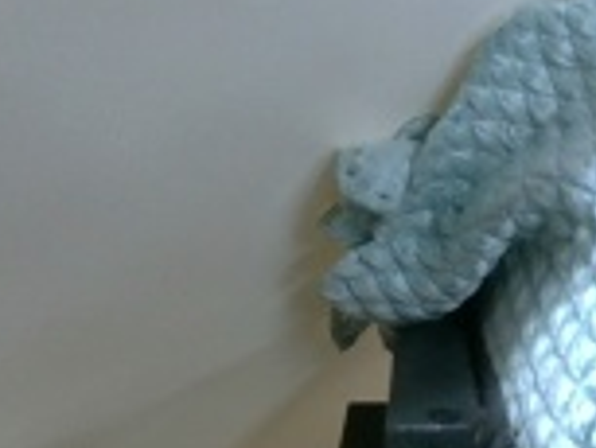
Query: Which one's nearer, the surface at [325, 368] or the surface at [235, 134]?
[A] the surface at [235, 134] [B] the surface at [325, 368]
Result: A
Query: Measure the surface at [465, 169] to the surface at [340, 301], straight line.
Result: 0.020 m.
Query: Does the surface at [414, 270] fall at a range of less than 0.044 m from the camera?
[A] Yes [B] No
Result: B
